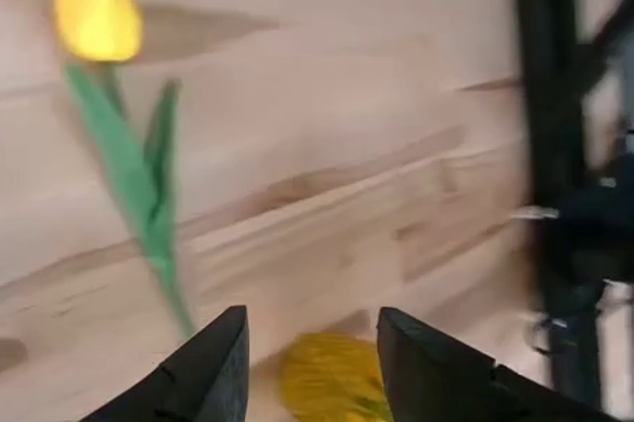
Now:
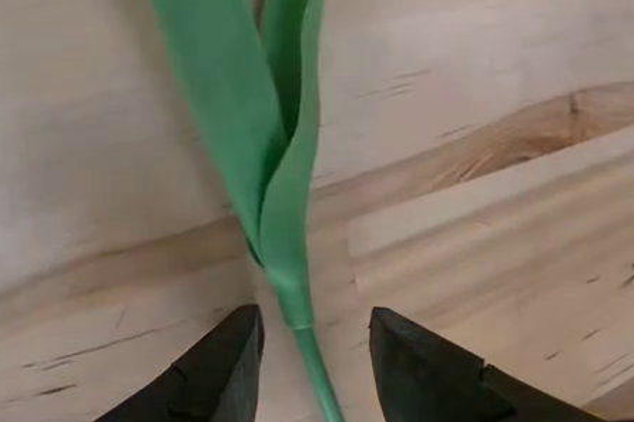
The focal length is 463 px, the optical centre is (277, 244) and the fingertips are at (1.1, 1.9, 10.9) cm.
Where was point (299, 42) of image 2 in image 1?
[164, 156]
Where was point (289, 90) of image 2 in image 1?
[161, 187]
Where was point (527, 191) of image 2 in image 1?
[280, 222]
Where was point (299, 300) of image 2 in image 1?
[168, 273]
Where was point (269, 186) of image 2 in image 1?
[153, 225]
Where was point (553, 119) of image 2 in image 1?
[289, 187]
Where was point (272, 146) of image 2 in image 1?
[153, 208]
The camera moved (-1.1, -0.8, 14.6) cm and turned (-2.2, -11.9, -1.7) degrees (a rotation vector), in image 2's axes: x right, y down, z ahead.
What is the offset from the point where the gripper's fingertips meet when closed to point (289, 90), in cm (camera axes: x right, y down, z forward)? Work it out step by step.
In image 1: (161, 187)
Lens distortion: small
Without the rotation = (161, 187) rotated by (2.2, 11.9, 1.7) degrees = (261, 169)
Disparity in y = 169 - 90 = 79 px
Pixels from centre = 169 - 244 = -75 px
Depth = (focal length · move down - pixels from centre · move ahead) / disparity = (463 · (-0.8) - (-75) · 14.6) / 79 = (-370.4 - (-1095)) / 79 = 724.6 / 79 = 9.2 cm
Right of the camera = (x - centre x) · depth / focal length = (289 - 277) · 9.2 / 463 = 0.2 cm
Down from the camera = (y - centre y) · depth / focal length = (90 - 244) · 9.2 / 463 = -3.1 cm
From the fingertips = (right, down, depth) - fingertips = (0.2, -3.1, 9.2) - (1.1, 1.9, 10.9) = (-0.9, -5.0, -1.7) cm
Between the fingers? no
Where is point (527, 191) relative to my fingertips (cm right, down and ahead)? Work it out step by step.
In image 1: (280, 222)
Lens distortion: small
Without the rotation = (280, 222) rotated by (2.2, 11.9, 1.7) degrees = (379, 205)
Disparity in x = 379 - 527 = -148 px
Pixels from centre = 379 - 277 = 102 px
Depth = (focal length · move right - pixels from centre · move ahead) / disparity = (463 · (-1.1) - 102 · 14.6) / (-148) = (-509.3 - 1489.2) / (-148) = -1998.5 / (-148) = 13.5 cm
Right of the camera = (x - centre x) · depth / focal length = (527 - 277) · 13.5 / 463 = 7.3 cm
Down from the camera = (y - centre y) · depth / focal length = (191 - 244) · 13.5 / 463 = -1.5 cm
From the fingertips = (right, down, depth) - fingertips = (7.3, -1.5, 13.5) - (1.1, 1.9, 10.9) = (6.2, -3.4, 2.6) cm
Between the fingers? no
